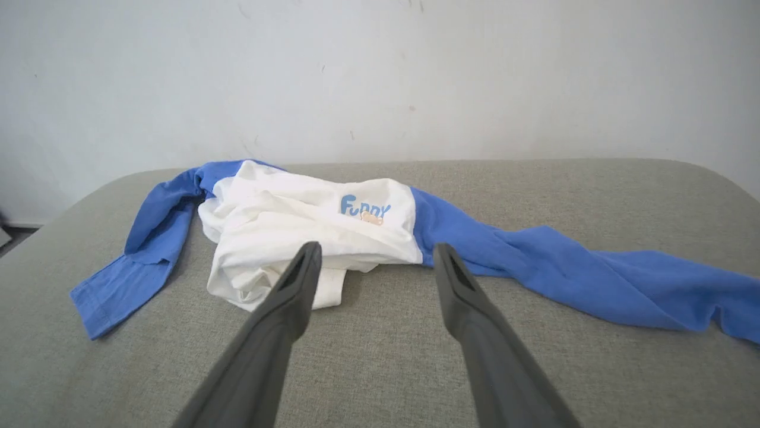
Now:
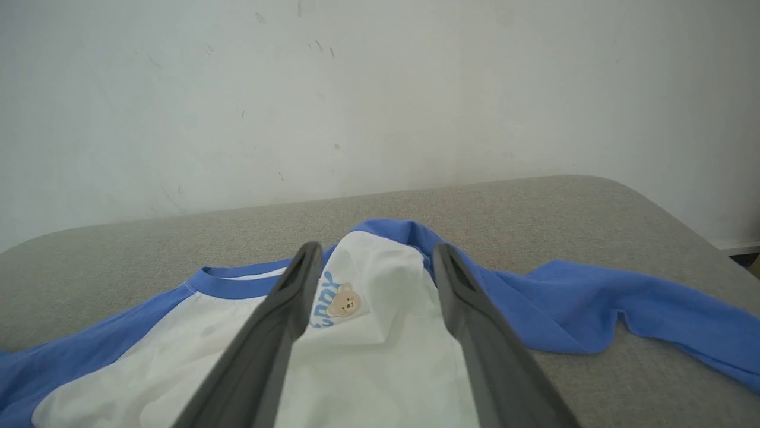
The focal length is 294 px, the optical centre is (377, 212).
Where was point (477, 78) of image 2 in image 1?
[577, 43]
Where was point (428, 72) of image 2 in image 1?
[523, 33]
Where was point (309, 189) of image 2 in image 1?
[377, 150]
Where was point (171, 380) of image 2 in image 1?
hidden
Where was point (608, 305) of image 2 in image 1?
[704, 300]
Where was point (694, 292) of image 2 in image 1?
out of view
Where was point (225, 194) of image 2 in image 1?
[297, 147]
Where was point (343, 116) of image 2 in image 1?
[423, 76]
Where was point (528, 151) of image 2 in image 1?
[619, 129]
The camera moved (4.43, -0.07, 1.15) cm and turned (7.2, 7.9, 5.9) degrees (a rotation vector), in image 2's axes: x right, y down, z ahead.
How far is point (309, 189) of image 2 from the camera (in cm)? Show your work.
In image 1: (377, 150)
Lens distortion: small
Corrected for the turn = (377, 150) rotated by (-7.2, -7.9, -5.9) degrees = (332, 190)
Disparity in x = 332 - 309 = 23 px
Pixels from centre = 332 - 377 = -45 px
Depth = (focal length * move right - pixels from centre * move ahead) / disparity = (294 * 4.43 - (-45) * 1.15) / 23 = (1302.42 - (-51.75)) / 23 = 1354.17 / 23 = 58.9 cm
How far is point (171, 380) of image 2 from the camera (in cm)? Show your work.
In image 1: hidden, so can't triangulate
Depth ~ 18.7 cm
